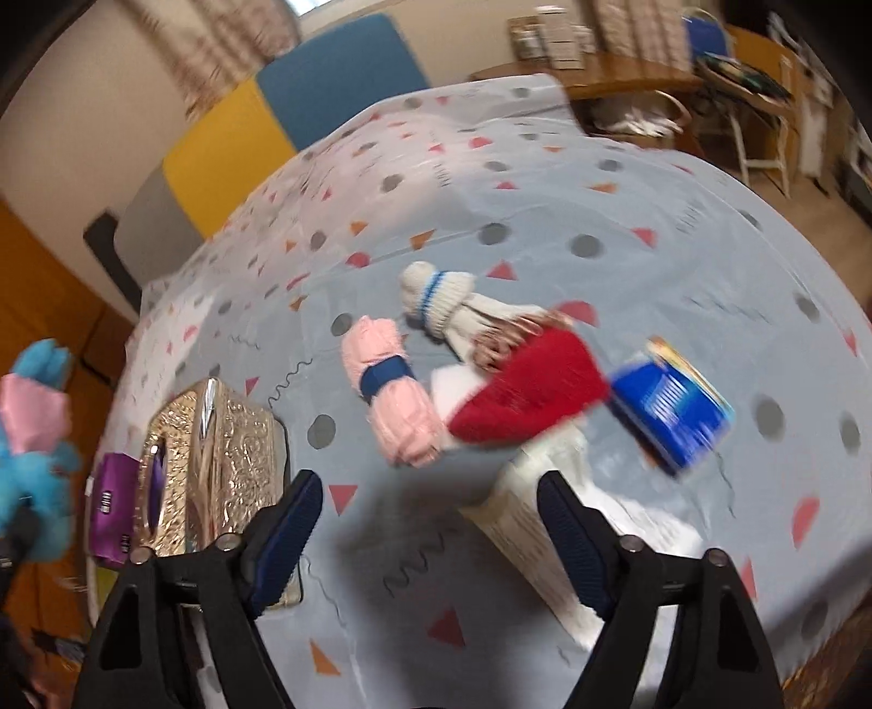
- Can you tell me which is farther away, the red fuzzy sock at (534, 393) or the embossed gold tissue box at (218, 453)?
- Farther: the embossed gold tissue box
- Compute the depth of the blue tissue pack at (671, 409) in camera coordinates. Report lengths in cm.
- Around 15.3 centimetres.
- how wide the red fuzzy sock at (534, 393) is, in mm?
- Roughly 43 millimetres.
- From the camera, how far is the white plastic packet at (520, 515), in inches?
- I'd estimate 6.4 inches.
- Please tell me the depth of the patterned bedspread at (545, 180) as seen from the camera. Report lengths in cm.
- 32.4 centimetres.
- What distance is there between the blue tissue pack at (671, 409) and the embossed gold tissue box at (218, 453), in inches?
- Approximately 11.4 inches.
